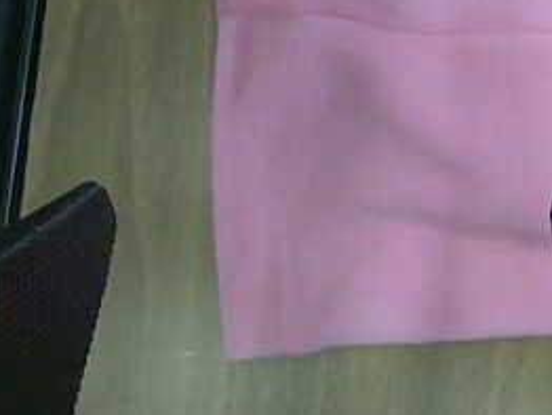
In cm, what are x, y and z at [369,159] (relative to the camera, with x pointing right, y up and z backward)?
(2.7, 1.4, -23.6)

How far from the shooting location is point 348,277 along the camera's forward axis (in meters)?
0.241

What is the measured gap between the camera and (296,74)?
23.6cm

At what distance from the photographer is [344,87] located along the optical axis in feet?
0.768

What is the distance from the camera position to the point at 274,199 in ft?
0.793

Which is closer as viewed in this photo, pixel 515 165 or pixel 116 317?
pixel 515 165

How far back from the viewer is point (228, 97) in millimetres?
240

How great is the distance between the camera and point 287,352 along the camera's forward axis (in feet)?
0.812

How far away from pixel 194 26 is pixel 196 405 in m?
0.111

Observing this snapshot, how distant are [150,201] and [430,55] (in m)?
0.092

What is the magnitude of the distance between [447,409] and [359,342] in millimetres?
32

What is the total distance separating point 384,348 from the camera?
244 millimetres

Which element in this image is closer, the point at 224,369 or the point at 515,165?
the point at 515,165

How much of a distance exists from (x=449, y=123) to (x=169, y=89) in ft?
0.268

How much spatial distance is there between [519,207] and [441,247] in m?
0.025

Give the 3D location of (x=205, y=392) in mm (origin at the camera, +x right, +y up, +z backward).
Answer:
(-20, -53, -254)

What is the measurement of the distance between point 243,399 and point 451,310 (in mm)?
66

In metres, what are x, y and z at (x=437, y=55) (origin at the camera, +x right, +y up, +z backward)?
(0.046, 0.043, -0.228)

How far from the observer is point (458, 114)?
0.754 feet

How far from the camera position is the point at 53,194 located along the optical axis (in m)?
0.254
